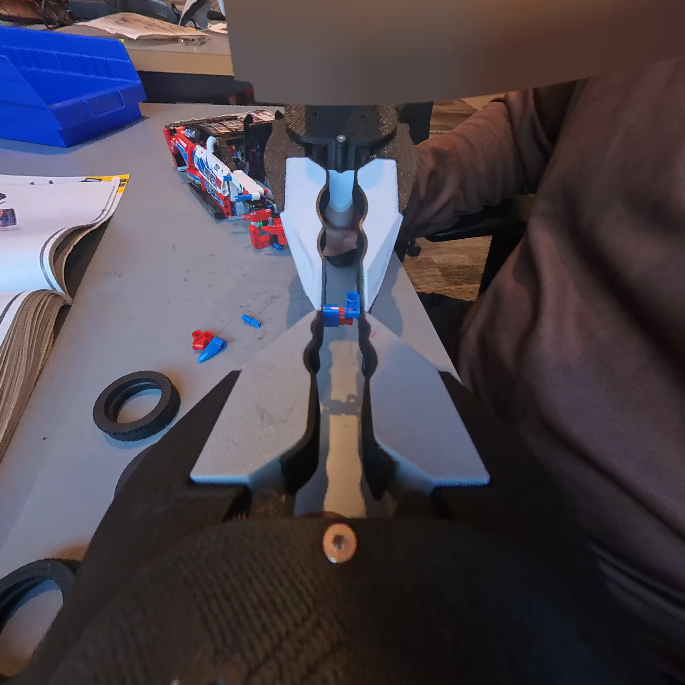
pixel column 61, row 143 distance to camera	43.4 centimetres
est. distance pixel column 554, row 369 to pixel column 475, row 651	18.3 centimetres
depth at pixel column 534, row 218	23.3 centimetres
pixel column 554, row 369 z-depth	17.9 centimetres
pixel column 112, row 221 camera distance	32.0 centimetres
